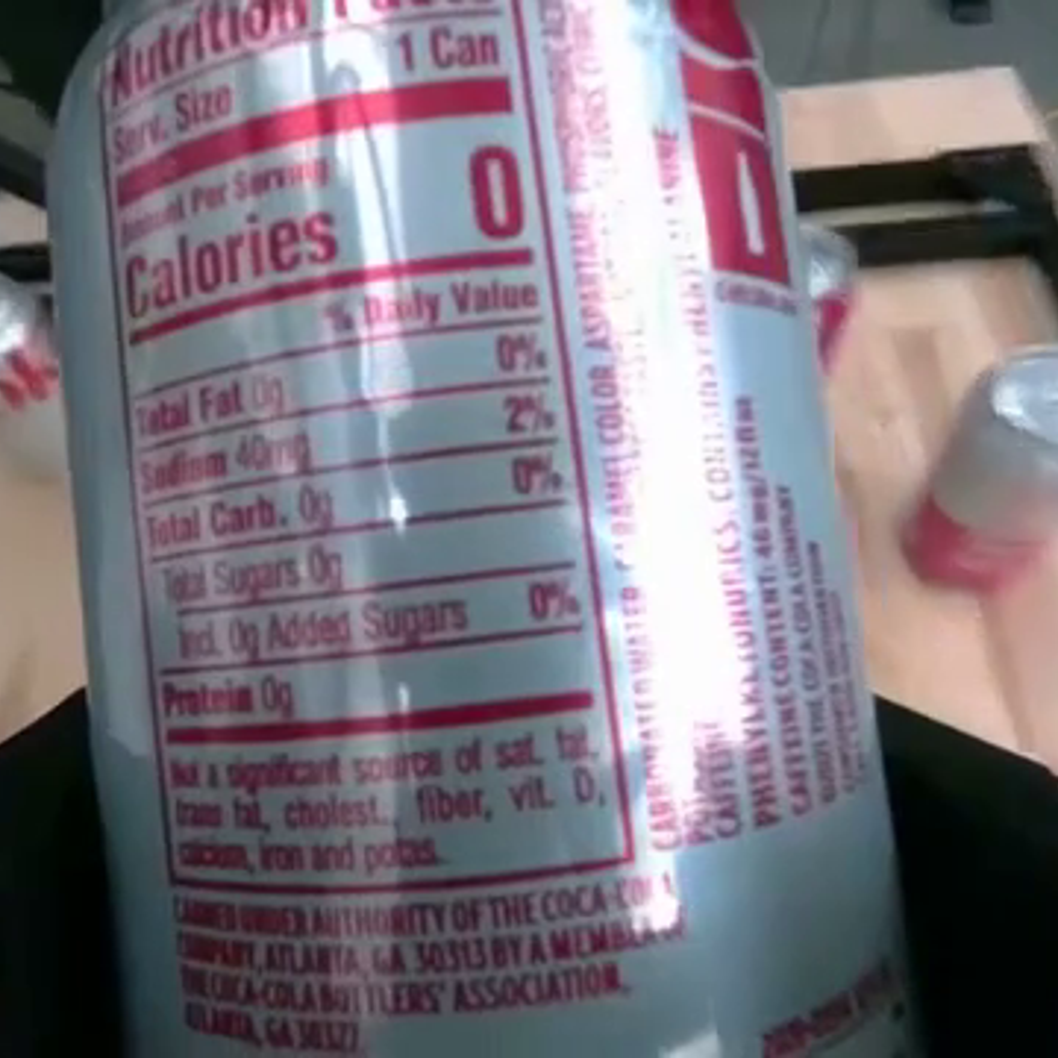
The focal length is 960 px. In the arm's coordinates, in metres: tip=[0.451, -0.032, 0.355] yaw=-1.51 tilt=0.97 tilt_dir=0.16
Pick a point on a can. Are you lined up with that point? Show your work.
Can: pixel (448, 530)
Going straight down, the gripper lands at: (498, 690)
Error right in the picture ≈ -0.002 m
Error up in the picture ≈ -0.011 m (as if seen from straight overhead; perspective puts the point's pixel above the landing spot)
Picture right, in the arm's axes = (cos(yaw), sin(yaw)) = (cos(-1.51), sin(-1.51)) = (0.061, -0.998)
Picture up, in the arm's axes = (-sin(yaw), cos(yaw)) = (0.998, 0.061)
Move = error right × picture right + error up × picture up = -0.002 × (0.061, -0.998) + (-0.011) × (0.998, 0.061) = (-0.011, 0.001) m
Target = tip + move = (0.451, -0.032) + (-0.011, 0.001) = (0.440, -0.031) m
Distance to move = √((-0.011)² + 0.001²) = 0.011 m
Lined up (within 0.02 m)? 0.011 < 0.02, so yes
